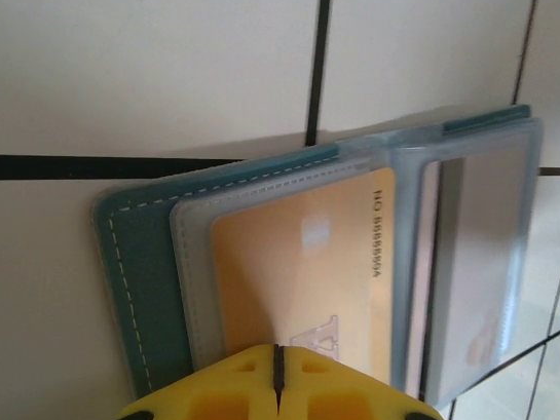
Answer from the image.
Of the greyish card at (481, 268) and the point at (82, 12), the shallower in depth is the point at (82, 12).
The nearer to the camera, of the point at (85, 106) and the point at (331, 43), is the point at (85, 106).
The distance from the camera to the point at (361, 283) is 11 centimetres.
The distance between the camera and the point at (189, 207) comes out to 8 centimetres.
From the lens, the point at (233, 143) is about 9 centimetres away.
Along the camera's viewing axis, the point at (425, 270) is 13 centimetres out.
